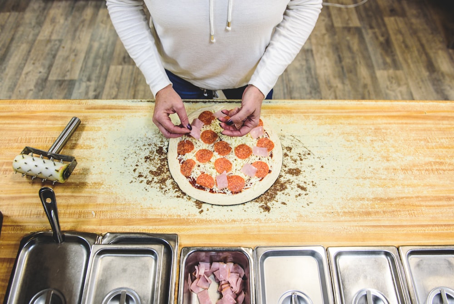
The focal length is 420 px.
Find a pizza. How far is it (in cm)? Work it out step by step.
Position in the image: (224, 160)
Edge pixels: (167, 154), (281, 166)
Span in the image = sqrt((281 - 167)^2 + (166 - 154)^2) = 115 px
True span: about 29.7 cm
Distance = focal length * true span / span in the image = 420 * 29.7 / 115 = 108.5 cm
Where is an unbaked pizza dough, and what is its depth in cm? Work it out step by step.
Position in the image: (237, 164)
Edge pixels: (167, 161), (281, 167)
Span in the image = sqrt((281 - 167)^2 + (167 - 161)^2) = 114 px
True span: about 29.1 cm
Distance = focal length * true span / span in the image = 420 * 29.1 / 114 = 107.2 cm
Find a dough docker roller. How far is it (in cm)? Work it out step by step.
Position in the image: (48, 159)
Edge pixels: (22, 176), (80, 124)
Span in the image = sqrt((80 - 22)^2 + (176 - 124)^2) = 78 px
True span: about 19.1 cm
Distance = focal length * true span / span in the image = 420 * 19.1 / 78 = 102.8 cm
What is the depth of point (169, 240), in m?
0.984
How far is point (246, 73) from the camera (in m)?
1.121
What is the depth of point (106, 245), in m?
0.953
